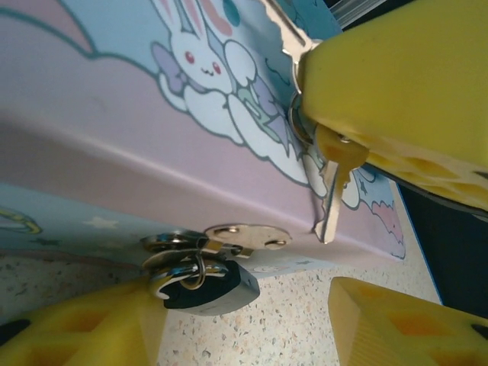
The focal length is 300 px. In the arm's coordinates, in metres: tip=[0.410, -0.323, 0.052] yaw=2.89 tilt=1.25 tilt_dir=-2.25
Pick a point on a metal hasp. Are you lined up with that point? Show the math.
Metal hasp: pixel (245, 235)
Spot straight below the gripper: (230, 294)
Gap right in the picture: about -0.031 m, after correcting for the viewing angle (in raw pixels, the point is right of the landing spot)
Gap up in the picture: about 0.002 m
Picture right, in the arm's axes = (cos(yaw), sin(yaw)) = (cos(2.89), sin(2.89)) = (-0.969, 0.249)
Picture up, in the arm's axes = (-sin(yaw), cos(yaw)) = (-0.249, -0.969)
Move = gap right * picture right + gap up * picture up = -0.031 * (-0.969, 0.249) + 0.002 * (-0.249, -0.969) = (0.030, -0.010) m
Goal = tip + move = (0.410, -0.323) + (0.030, -0.010) = (0.440, -0.333) m
Distance to move = sqrt(0.030^2 + (-0.010)^2) = 0.032 m
Lined up (within 0.02 m)? 0.032 >= 0.02, so no
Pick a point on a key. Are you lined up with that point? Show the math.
Key: pixel (332, 200)
Spot straight below the gripper: (230, 294)
Gap right in the picture: about -0.019 m, after correcting for the viewing angle (in raw pixels, the point is right of the landing spot)
Gap up in the picture: about 0.010 m
Picture right, in the arm's axes = (cos(yaw), sin(yaw)) = (cos(2.89), sin(2.89)) = (-0.969, 0.249)
Picture up, in the arm's axes = (-sin(yaw), cos(yaw)) = (-0.249, -0.969)
Move = gap right * picture right + gap up * picture up = -0.019 * (-0.969, 0.249) + 0.010 * (-0.249, -0.969) = (0.016, -0.014) m
Goal = tip + move = (0.410, -0.323) + (0.016, -0.014) = (0.426, -0.337) m
Distance to move = sqrt(0.016^2 + (-0.014)^2) = 0.021 m
Lined up (within 0.02 m)? 0.021 >= 0.02, so no
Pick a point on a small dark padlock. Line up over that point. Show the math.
Small dark padlock: pixel (210, 283)
Spot straight below the gripper: (230, 294)
Gap right in the picture: about -0.021 m
Gap up in the picture: about -0.002 m
Picture right, in the arm's axes = (cos(yaw), sin(yaw)) = (cos(2.89), sin(2.89)) = (-0.969, 0.249)
Picture up, in the arm's axes = (-sin(yaw), cos(yaw)) = (-0.249, -0.969)
Move = gap right * picture right + gap up * picture up = -0.021 * (-0.969, 0.249) + (-0.002) * (-0.249, -0.969) = (0.021, -0.003) m
Goal = tip + move = (0.410, -0.323) + (0.021, -0.003) = (0.431, -0.326) m
Distance to move = sqrt(0.021^2 + (-0.003)^2) = 0.021 m
Lined up before moving (within 0.02 m)? 0.021 >= 0.02, so no
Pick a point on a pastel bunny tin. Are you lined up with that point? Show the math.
Pastel bunny tin: pixel (115, 115)
Spot straight below the gripper: (230, 294)
Gap right in the picture: about -0.065 m
Gap up in the picture: about 0.004 m
Picture right, in the arm's axes = (cos(yaw), sin(yaw)) = (cos(2.89), sin(2.89)) = (-0.969, 0.249)
Picture up, in the arm's axes = (-sin(yaw), cos(yaw)) = (-0.249, -0.969)
Move = gap right * picture right + gap up * picture up = -0.065 * (-0.969, 0.249) + 0.004 * (-0.249, -0.969) = (0.062, -0.020) m
Goal = tip + move = (0.410, -0.323) + (0.062, -0.020) = (0.472, -0.343) m
Distance to move = sqrt(0.062^2 + (-0.020)^2) = 0.065 m
Lined up (within 0.02 m)? 0.065 >= 0.02, so no
